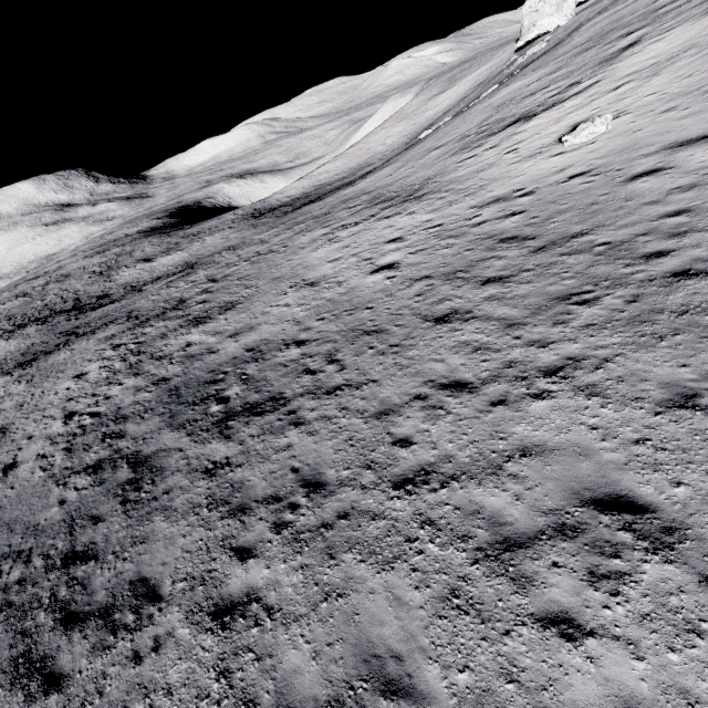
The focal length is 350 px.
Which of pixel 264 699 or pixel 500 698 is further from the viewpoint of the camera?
pixel 264 699

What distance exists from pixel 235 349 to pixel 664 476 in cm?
1506

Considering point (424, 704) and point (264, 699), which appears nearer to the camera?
point (424, 704)

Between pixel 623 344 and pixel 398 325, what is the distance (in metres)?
6.23

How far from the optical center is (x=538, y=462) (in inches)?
254

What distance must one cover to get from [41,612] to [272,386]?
7.78 metres

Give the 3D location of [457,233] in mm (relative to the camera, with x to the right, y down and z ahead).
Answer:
(4579, -5314, 15672)

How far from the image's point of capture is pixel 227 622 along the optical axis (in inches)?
254

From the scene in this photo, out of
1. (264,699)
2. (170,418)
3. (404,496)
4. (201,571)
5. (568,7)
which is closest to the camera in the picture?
(264,699)

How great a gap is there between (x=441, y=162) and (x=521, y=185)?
11.2 meters

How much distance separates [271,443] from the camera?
9.97 meters

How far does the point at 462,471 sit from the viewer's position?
694cm

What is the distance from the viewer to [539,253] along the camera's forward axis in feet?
38.1

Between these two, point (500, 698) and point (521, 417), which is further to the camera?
point (521, 417)

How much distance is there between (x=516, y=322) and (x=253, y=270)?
70.6 feet

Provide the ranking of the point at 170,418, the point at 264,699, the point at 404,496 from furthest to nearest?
the point at 170,418 → the point at 404,496 → the point at 264,699

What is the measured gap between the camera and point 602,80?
67.3ft

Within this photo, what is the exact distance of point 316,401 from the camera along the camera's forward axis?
1069 cm

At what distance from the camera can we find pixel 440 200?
19875 millimetres

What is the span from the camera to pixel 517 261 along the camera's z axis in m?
11.9

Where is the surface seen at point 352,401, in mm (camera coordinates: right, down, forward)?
(-47, 1328, 10000)

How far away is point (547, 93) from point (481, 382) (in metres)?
26.0

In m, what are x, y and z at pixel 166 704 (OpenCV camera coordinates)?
(-3.06, 5.71, 5.77)
